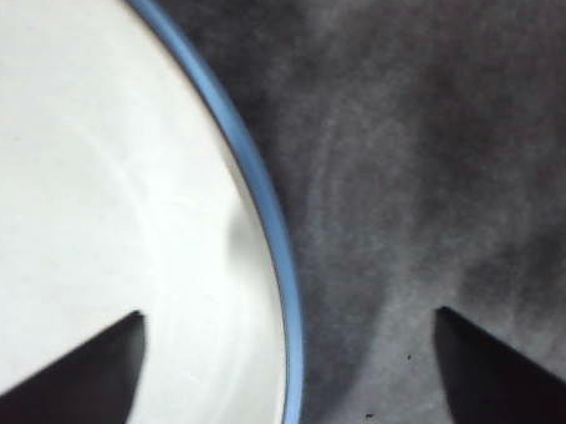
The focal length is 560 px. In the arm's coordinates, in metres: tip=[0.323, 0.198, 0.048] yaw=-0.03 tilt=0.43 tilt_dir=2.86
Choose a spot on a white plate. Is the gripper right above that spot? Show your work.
White plate: at (42, 183)
Where the gripper would land: (299, 322)
Gap right in the picture ≈ -0.076 m
Gap up in the picture ≈ 0.023 m
Picture right, in the arm's axes = (cos(yaw), sin(yaw)) = (cos(-0.03), sin(-0.03)) = (1.000, -0.030)
Picture up, in the arm's axes = (-sin(yaw), cos(yaw)) = (0.030, 1.000)
Move = gap right × picture right + gap up × picture up = -0.076 × (1.000, -0.030) + 0.023 × (0.030, 1.000) = (-0.075, 0.025) m
Target = tip + move = (0.323, 0.198) + (-0.075, 0.025) = (0.248, 0.223) m
Length of the move = √((-0.075)² + 0.025²) = 0.079 m
Lined up (within 0.02 m)? 0.079 ≥ 0.02, so no
